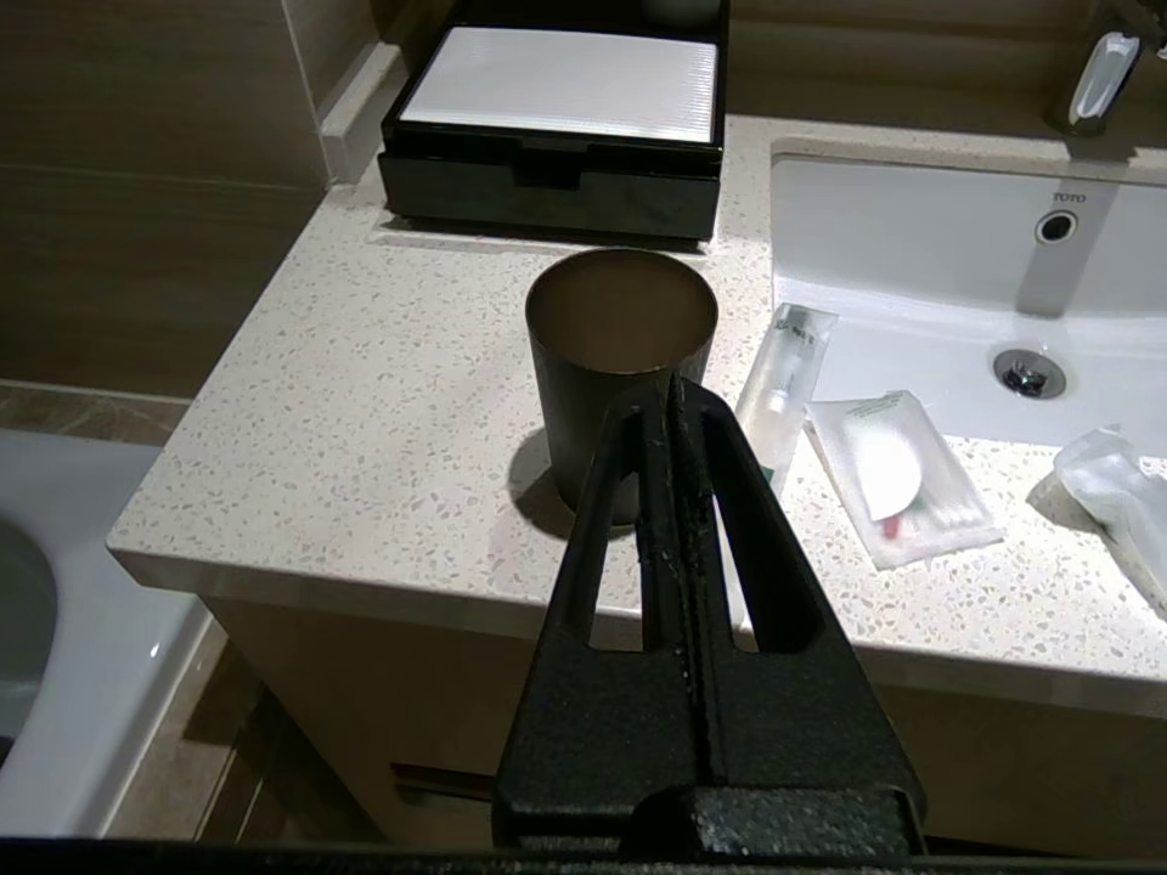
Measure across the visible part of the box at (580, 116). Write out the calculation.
Real size ≈ 21.7 cm
Edge pixels: (393, 107), (724, 123)
Size in the image = sqrt((724 - 393)^2 + (123 - 107)^2) = 331 px
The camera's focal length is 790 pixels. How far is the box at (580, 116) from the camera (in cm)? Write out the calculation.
Depth = focal length * real size / size in the image = 790 * 21.7 / 331 = 51.8 cm
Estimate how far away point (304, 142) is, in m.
0.579
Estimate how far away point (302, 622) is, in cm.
45.9
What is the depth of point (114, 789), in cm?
54.1
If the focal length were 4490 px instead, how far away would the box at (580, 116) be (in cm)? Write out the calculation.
Depth = focal length * real size / size in the image = 4490 * 21.7 / 331 = 294.4 cm
